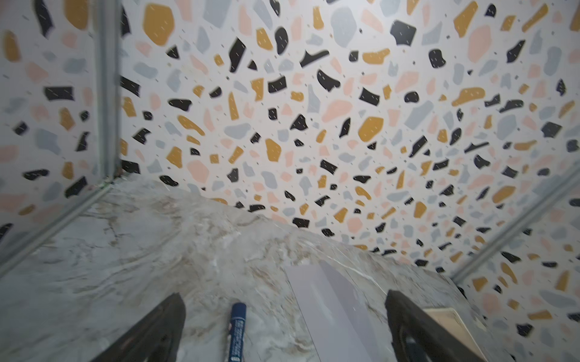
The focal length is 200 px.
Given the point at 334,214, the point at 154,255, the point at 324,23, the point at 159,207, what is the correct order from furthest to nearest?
the point at 334,214, the point at 159,207, the point at 324,23, the point at 154,255

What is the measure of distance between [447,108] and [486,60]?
107 millimetres

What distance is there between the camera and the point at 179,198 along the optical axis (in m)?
0.52

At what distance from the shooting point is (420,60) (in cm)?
45.0

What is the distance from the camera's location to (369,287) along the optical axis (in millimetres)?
548

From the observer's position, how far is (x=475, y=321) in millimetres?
623

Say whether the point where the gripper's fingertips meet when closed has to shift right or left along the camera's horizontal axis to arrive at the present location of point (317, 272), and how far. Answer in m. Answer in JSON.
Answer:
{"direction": "right", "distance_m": 0.082}

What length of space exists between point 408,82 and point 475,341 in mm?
673

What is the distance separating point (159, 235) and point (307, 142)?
0.39m

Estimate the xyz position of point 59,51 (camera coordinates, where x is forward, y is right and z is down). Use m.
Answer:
(0.328, -0.367, -0.213)

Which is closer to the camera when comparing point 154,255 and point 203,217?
point 154,255

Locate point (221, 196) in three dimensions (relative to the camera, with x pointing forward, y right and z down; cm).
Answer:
(59.0, -18.6, 1.6)

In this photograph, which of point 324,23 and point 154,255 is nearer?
point 154,255

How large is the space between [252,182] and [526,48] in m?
0.69

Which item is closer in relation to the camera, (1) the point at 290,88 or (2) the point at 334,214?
(1) the point at 290,88

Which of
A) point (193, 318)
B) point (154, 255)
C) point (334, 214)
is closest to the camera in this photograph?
point (193, 318)

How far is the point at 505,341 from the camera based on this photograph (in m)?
0.63

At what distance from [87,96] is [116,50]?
4.01 inches

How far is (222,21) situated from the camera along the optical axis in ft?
1.30

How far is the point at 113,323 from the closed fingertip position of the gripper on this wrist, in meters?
0.33

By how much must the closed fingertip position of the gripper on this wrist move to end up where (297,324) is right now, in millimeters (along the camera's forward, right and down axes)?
(294, 23, 187)

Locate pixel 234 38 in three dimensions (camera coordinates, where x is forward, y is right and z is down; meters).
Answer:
(0.412, -0.105, -0.290)

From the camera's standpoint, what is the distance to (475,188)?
2.015ft

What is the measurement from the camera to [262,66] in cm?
43.9

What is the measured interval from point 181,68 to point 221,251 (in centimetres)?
37.8

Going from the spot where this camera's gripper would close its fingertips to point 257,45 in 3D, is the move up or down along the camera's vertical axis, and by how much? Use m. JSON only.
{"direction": "up", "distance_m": 0.333}

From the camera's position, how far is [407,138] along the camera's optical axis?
0.53 m
